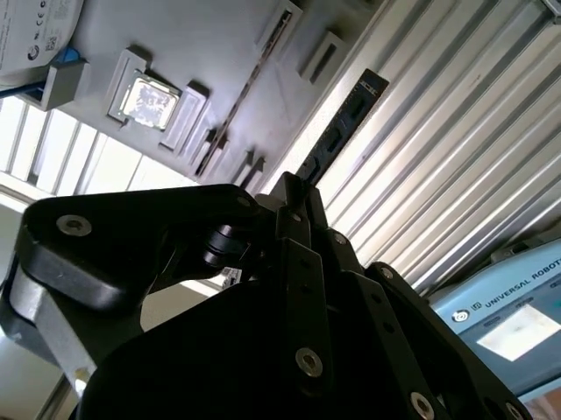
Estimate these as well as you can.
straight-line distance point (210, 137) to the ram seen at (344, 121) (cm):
15.4
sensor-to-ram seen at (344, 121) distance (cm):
14.7
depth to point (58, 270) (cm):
6.7
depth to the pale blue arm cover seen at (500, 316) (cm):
34.8
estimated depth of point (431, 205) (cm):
32.2
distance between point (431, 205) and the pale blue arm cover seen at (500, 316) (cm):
14.2
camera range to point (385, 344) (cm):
7.4
